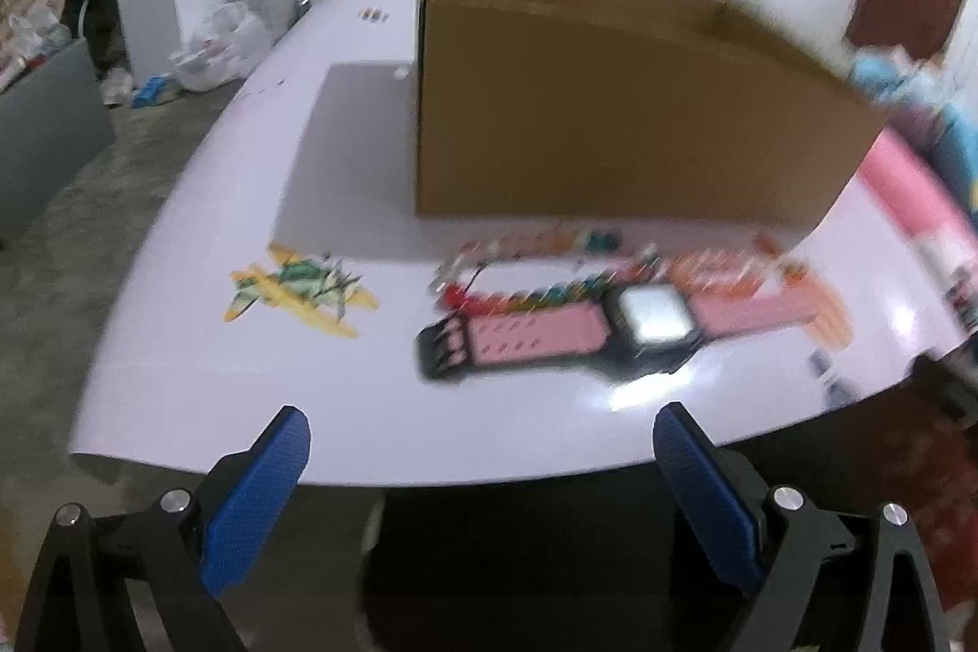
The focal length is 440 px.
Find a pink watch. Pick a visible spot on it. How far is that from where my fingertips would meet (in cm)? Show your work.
Where the fingertips would meet: pixel (481, 403), depth ~ 13.1 cm
Pink watch: pixel (643, 327), depth ~ 16.4 cm
Forward = object depth - fingertip depth = 16.4 - 13.1 = 3.3 cm
Right of the fingertips ~ 6.4 cm
Down from the fingertips ~ -2.0 cm
Distance = sqrt(forward**2 + right**2 + down**2) = sqrt(3.3**2 + 6.4**2 + (-2.0)**2) = 7.5 cm
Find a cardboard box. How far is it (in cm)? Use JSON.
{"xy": [576, 89], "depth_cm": 18.0}
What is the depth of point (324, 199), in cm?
23.1
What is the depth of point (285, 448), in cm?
9.6
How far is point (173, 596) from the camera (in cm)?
4.1
